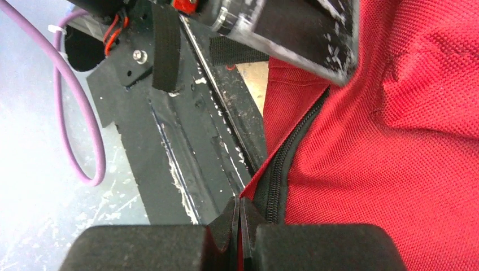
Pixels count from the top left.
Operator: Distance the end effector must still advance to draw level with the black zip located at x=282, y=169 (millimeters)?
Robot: Approximately 16 mm
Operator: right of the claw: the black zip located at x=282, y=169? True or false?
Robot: True
